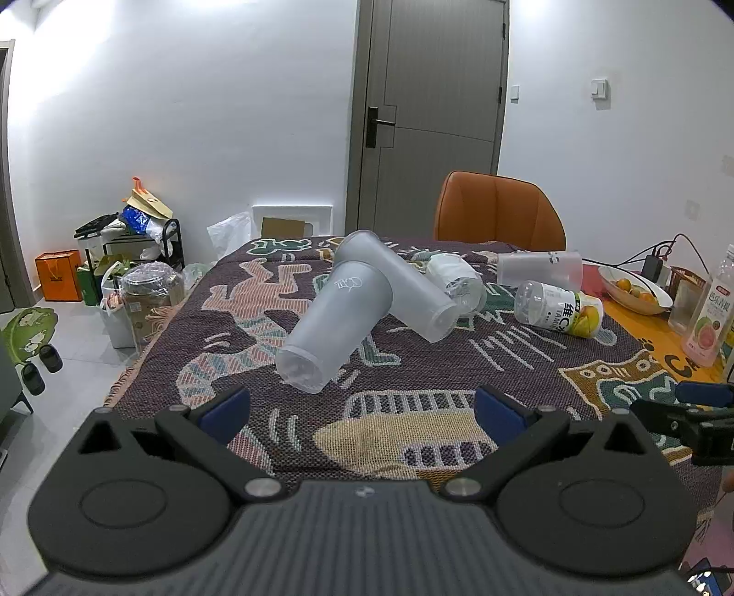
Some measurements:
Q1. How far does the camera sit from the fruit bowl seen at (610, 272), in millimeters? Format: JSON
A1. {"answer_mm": 641}

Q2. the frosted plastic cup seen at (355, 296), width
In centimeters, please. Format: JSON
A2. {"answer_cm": 6.3}

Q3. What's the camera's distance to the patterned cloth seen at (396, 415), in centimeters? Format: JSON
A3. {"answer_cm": 29.7}

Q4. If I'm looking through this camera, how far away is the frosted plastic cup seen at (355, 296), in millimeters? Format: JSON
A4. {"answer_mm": 357}

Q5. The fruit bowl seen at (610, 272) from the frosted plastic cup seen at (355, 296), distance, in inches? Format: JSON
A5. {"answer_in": 25.7}

